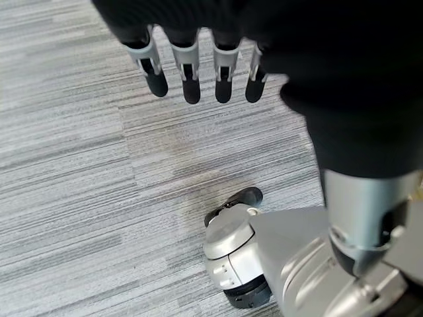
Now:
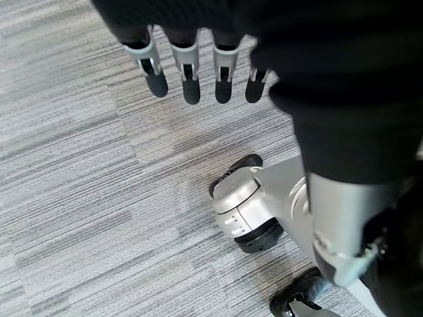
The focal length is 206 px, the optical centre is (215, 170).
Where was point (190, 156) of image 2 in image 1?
[189, 183]
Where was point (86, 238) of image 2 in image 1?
[71, 259]
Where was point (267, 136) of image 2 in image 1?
[269, 170]
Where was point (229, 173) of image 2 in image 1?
[226, 205]
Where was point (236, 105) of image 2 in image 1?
[241, 137]
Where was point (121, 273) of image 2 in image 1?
[101, 301]
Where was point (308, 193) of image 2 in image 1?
moved
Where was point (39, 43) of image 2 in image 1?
[60, 63]
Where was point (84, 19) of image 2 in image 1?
[105, 46]
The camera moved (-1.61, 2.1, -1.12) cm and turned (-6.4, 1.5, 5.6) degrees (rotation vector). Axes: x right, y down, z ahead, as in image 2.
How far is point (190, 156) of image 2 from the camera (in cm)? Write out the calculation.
In image 1: (189, 183)
Lens distortion: small
Corrected for the turn = (189, 183) rotated by (6.4, -1.5, -5.6) degrees = (184, 163)
Shift in y = 163 - 156 = 7 px, too small to triangulate
Depth ≈ 61.4 cm
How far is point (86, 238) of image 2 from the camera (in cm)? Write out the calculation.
In image 1: (71, 259)
Lens distortion: small
Corrected for the turn = (71, 259) rotated by (6.4, -1.5, -5.6) degrees = (78, 247)
Shift in y = 247 - 238 = 9 px, too small to triangulate
Depth ≈ 55.7 cm
